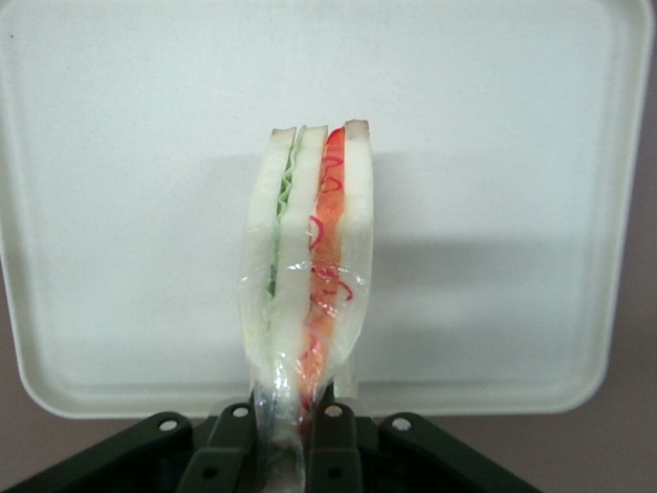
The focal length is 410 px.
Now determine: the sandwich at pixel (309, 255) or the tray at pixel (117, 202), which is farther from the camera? tray
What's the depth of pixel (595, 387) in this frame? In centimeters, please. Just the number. 27.2
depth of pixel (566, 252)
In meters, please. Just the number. 0.256
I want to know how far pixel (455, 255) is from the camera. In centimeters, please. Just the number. 25.6
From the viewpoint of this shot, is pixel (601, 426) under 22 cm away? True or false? false
